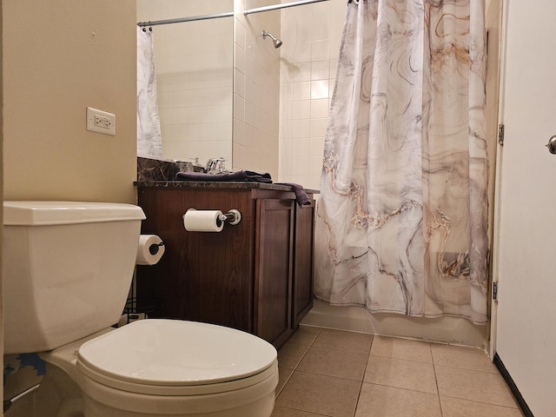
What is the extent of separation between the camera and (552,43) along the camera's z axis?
1.25 meters

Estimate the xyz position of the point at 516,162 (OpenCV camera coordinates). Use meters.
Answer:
(1.02, -0.20, 1.63)

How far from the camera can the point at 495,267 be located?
192cm

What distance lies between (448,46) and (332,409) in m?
1.93

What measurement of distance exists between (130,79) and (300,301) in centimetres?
134

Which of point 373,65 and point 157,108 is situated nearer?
point 157,108

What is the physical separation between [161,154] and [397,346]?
5.31ft

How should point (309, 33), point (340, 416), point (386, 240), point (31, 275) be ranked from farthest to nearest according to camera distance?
point (309, 33) > point (386, 240) > point (340, 416) > point (31, 275)

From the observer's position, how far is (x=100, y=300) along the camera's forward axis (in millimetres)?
1091

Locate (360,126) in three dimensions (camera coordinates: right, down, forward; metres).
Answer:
(0.49, -0.48, 2.25)

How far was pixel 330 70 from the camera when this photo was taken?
2.96m

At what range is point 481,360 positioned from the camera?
6.37ft

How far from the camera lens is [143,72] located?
5.76 feet

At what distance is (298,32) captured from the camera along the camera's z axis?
120 inches

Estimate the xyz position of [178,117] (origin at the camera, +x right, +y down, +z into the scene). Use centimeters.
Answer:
(-53, -48, 203)

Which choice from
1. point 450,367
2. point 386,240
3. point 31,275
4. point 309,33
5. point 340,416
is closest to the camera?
point 31,275

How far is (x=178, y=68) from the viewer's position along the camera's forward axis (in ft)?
6.59

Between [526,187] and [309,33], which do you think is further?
[309,33]

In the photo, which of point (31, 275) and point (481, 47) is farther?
point (481, 47)

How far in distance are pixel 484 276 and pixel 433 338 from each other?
1.51 feet

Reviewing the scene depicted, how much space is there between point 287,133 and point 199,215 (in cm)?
193

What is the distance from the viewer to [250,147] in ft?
8.66

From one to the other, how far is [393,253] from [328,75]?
155 cm
